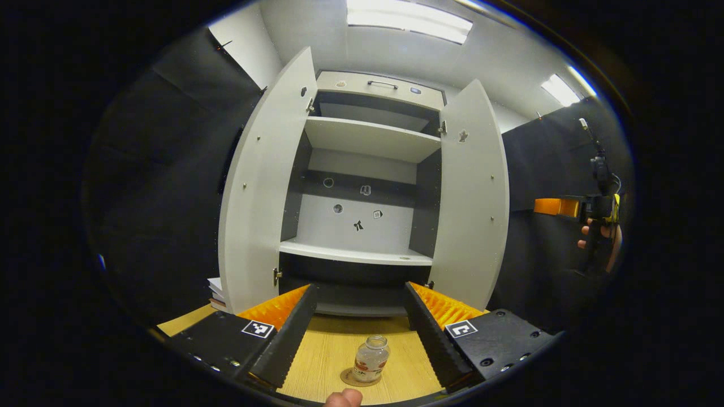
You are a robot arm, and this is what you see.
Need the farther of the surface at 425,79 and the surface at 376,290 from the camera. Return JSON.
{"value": "surface at 425,79"}
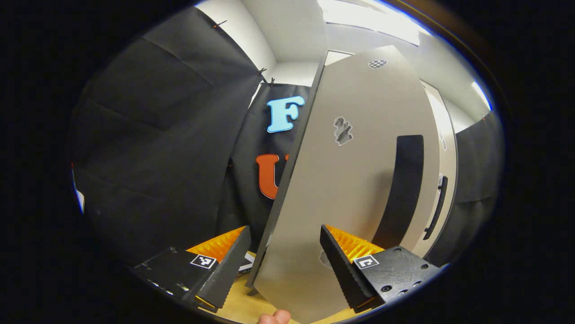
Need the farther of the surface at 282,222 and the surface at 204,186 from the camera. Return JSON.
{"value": "surface at 204,186"}
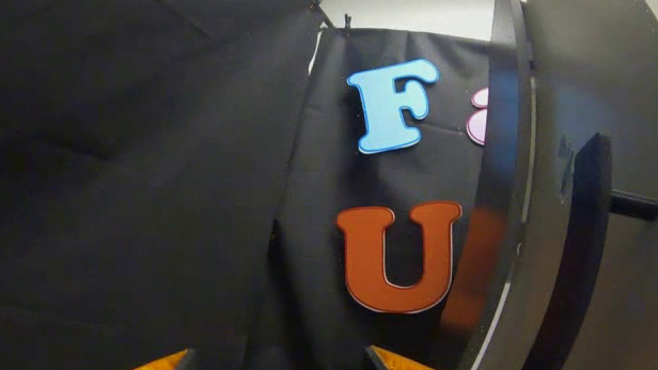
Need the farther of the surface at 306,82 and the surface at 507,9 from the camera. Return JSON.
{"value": "surface at 306,82"}
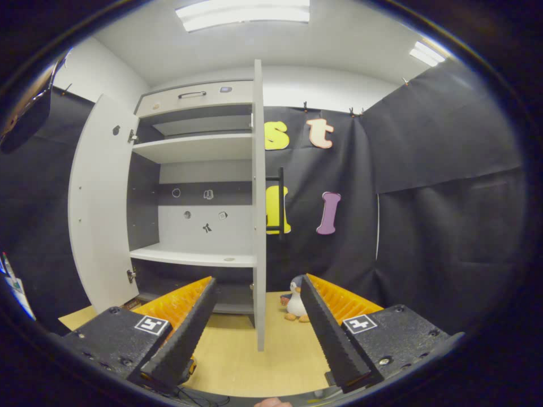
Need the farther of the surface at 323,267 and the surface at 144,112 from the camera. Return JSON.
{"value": "surface at 323,267"}
